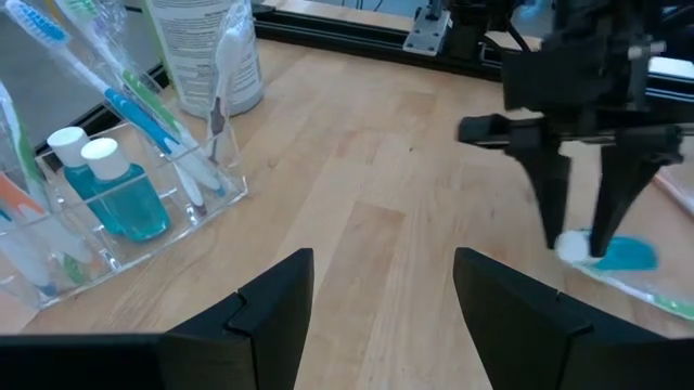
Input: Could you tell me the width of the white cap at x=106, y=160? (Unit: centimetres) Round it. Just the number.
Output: 2
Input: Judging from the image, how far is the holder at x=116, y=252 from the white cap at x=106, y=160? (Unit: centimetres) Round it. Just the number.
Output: 9
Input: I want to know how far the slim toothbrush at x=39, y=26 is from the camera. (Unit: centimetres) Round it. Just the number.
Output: 21
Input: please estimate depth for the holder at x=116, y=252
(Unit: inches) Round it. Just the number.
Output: 11
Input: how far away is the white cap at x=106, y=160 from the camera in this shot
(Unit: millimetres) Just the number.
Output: 231
